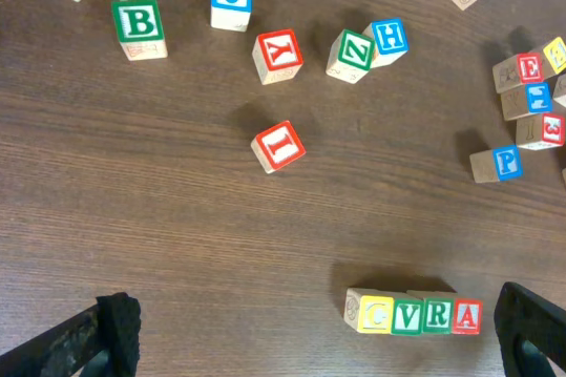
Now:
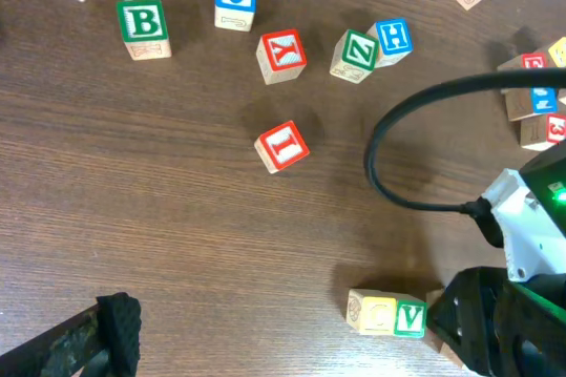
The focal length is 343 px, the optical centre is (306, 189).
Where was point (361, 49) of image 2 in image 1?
[357, 49]
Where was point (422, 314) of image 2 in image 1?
[419, 312]
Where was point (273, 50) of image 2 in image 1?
[269, 50]
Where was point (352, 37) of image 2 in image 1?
[348, 37]
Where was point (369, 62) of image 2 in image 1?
[365, 62]
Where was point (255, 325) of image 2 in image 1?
[252, 324]
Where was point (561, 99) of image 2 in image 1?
[556, 98]
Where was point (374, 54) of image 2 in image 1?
[370, 53]
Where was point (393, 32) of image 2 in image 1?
[389, 31]
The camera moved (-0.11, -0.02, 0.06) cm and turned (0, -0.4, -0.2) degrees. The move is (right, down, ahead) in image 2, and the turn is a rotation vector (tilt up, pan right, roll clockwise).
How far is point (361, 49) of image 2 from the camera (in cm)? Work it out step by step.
Same point in image 1: (357, 49)
Lens distortion: small
Corrected for the turn = (357, 49) rotated by (0, 0.4, 0.2) degrees = (360, 49)
Parallax in x = 360 - 361 = -1 px, too small to triangulate
Estimated depth: about 28.8 cm
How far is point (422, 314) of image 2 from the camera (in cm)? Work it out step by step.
Same point in image 1: (419, 312)
Lens distortion: small
Corrected for the turn = (419, 312) rotated by (0, 0.4, 0.2) degrees = (421, 313)
Parallax in x = 421 - 422 = -1 px, too small to triangulate
Estimated depth: about 28.9 cm
